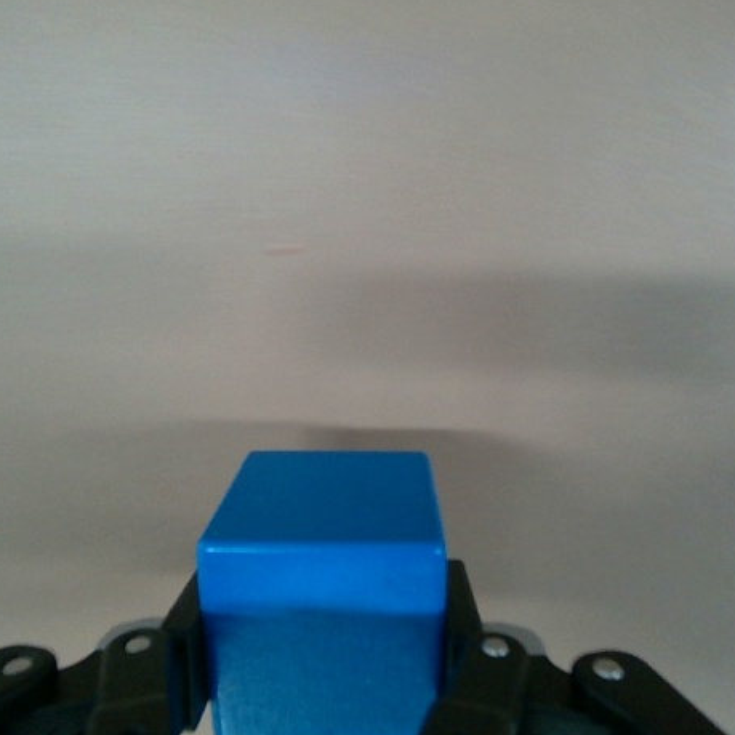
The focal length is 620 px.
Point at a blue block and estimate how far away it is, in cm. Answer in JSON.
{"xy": [322, 545], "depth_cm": 12.4}
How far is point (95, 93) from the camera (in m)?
0.179
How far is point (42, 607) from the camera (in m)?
0.222
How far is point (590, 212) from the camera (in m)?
0.184
